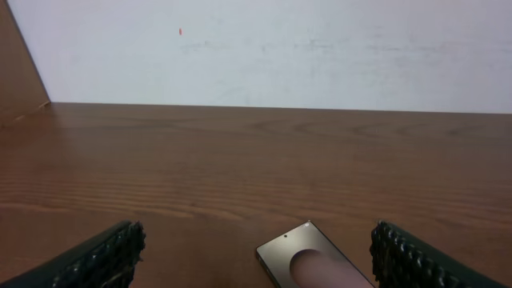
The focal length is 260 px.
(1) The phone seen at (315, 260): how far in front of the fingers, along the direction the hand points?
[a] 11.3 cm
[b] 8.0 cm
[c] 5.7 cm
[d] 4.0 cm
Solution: a
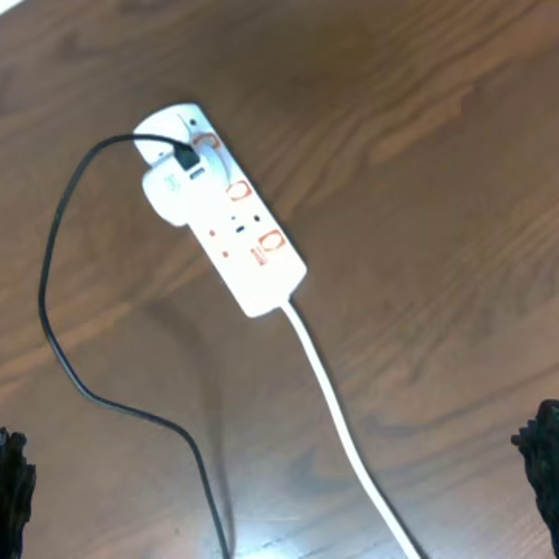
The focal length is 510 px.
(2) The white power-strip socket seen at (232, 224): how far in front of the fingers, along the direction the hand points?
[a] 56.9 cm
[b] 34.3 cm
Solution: b
